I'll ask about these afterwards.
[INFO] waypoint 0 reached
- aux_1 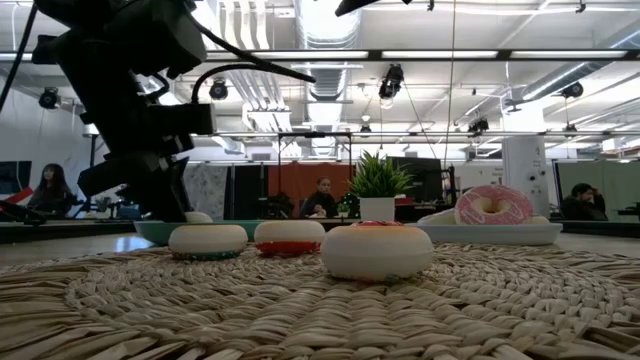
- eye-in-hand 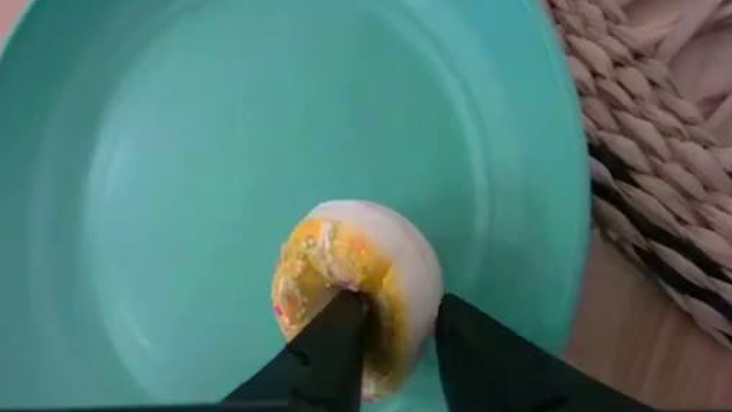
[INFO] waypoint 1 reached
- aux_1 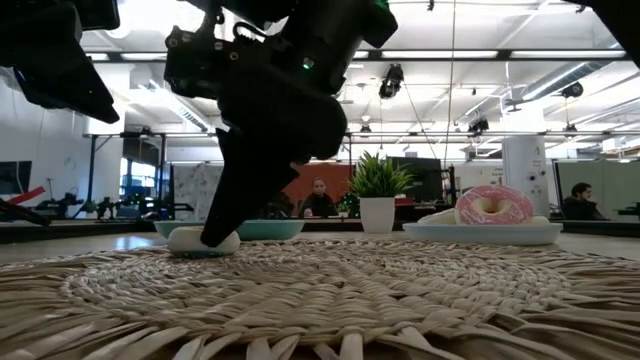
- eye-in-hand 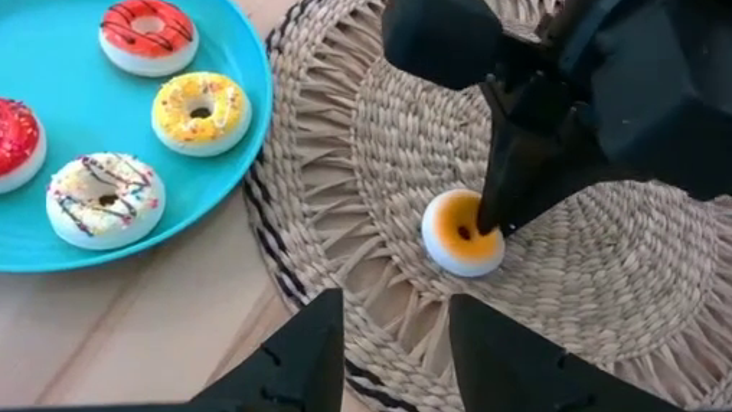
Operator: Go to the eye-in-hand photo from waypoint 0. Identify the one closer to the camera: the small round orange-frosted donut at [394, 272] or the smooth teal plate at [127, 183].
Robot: the small round orange-frosted donut
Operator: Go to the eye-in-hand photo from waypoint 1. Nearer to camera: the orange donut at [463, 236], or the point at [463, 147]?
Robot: the orange donut at [463, 236]
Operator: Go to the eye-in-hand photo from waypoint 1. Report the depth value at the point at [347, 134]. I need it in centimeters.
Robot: 27 centimeters
